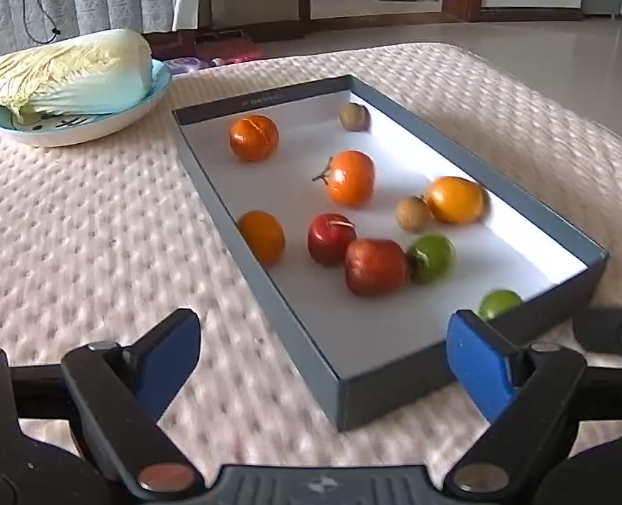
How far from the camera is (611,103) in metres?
1.840

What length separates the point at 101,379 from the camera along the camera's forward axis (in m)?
0.088

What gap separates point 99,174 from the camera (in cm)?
43.2

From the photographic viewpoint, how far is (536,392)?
0.277ft

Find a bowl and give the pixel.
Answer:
[98,120]

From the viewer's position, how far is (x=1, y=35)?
149.5 cm

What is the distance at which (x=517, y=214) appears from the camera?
0.330 metres

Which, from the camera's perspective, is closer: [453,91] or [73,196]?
[73,196]

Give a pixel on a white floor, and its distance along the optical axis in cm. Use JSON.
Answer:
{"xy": [469, 63], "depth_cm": 63.3}

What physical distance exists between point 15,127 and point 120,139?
136 mm

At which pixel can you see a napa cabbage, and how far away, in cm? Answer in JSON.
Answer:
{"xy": [63, 73], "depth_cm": 46.2}

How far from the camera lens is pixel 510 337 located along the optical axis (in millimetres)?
256

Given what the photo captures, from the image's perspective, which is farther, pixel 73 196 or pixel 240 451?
pixel 73 196

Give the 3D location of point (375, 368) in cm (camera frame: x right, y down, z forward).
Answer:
(2.6, 4.9, 21.8)

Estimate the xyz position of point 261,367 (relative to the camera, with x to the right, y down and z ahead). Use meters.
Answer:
(-0.026, 0.060, 0.273)

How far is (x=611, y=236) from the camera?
13.68 inches

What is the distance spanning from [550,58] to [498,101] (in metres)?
2.059

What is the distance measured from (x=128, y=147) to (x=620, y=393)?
46.2 centimetres

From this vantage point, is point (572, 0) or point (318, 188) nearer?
point (318, 188)

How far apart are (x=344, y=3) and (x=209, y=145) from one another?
2772mm
